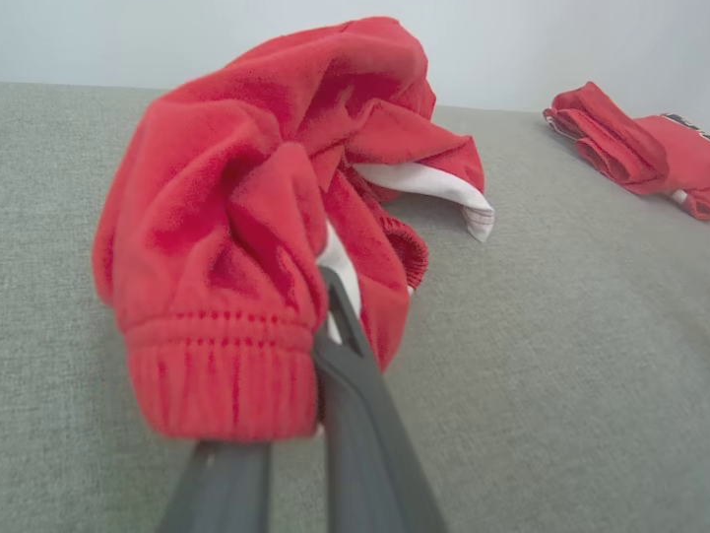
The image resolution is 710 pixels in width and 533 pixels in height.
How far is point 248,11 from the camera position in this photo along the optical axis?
1.657 ft

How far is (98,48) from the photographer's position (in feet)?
1.503

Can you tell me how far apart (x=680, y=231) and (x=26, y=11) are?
591 millimetres

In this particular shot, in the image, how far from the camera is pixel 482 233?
11.13 inches

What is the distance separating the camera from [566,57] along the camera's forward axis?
742 millimetres

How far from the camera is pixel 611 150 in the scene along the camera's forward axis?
1.389 feet

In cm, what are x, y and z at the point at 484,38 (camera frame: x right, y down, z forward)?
(17.3, -30.5, 66.2)

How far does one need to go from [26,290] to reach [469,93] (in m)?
0.663

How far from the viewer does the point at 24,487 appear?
0.121 m

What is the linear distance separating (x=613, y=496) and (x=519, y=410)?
0.141 feet

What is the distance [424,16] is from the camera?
60.2 cm

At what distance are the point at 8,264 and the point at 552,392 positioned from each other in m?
0.228

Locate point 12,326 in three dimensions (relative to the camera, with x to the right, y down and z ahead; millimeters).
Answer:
(-119, 21, 151)

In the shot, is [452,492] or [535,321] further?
[535,321]

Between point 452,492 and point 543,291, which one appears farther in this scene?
point 543,291

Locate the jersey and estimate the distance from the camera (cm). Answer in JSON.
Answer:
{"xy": [659, 155], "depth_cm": 40.7}

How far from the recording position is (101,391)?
147mm

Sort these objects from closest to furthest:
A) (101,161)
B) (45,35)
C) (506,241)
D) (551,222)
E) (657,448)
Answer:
(657,448)
(101,161)
(506,241)
(551,222)
(45,35)

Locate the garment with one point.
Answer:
(275, 161)
